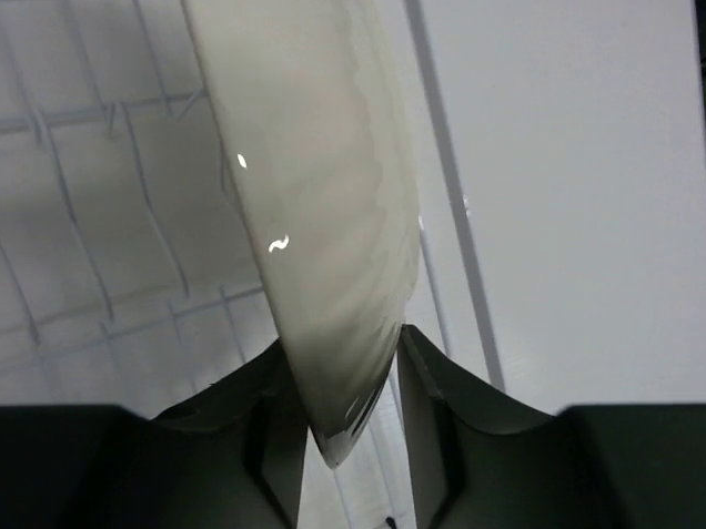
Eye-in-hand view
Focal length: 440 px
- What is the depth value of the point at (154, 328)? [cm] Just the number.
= 24.6
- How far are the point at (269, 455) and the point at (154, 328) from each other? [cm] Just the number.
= 19.3
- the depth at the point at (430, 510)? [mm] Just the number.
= 87
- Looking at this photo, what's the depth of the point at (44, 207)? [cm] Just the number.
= 22.6
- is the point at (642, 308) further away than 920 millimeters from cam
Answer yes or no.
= No
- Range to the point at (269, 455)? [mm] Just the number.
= 80
